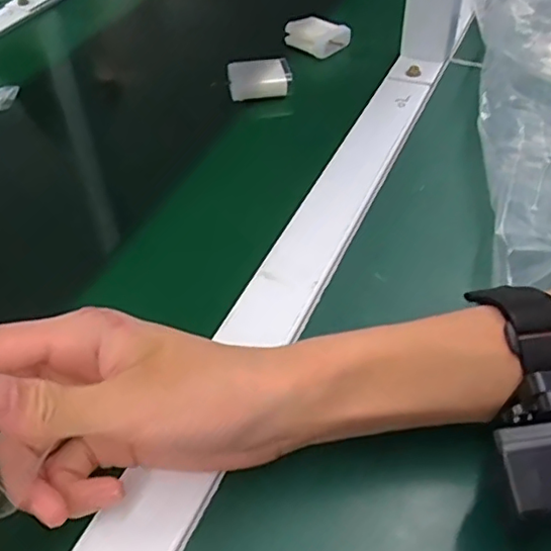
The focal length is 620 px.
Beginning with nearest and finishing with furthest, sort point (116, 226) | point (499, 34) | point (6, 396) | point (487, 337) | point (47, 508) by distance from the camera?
point (6, 396) < point (47, 508) < point (487, 337) < point (499, 34) < point (116, 226)

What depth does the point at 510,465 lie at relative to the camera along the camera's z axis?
236 mm

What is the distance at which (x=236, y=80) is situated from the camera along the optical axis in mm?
518

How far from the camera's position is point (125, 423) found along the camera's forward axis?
0.228 meters

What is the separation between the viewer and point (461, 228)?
15.41 inches

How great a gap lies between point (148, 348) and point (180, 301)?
18.81 inches

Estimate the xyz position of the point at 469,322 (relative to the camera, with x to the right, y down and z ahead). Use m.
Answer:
(0.085, 0.020, 0.280)

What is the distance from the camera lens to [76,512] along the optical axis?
0.828 ft

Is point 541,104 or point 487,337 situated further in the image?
point 541,104

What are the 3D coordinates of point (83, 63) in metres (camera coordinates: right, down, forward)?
(-0.246, -0.271, 0.769)

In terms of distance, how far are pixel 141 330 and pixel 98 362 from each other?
21mm

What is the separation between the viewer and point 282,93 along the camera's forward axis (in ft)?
1.676

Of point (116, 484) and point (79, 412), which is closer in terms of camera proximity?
point (79, 412)

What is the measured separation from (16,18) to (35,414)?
0.588 metres

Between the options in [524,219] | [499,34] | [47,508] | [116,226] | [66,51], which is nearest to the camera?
[47,508]

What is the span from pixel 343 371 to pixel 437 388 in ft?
0.134

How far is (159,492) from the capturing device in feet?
0.904

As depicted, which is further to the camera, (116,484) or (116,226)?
(116,226)

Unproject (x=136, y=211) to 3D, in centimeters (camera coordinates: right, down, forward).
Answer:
(-20.6, -9.5, 90.8)

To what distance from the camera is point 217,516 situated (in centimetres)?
27.4

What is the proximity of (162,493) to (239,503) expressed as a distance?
0.034 meters

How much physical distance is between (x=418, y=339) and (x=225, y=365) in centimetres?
8.6

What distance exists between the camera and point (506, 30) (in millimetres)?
492
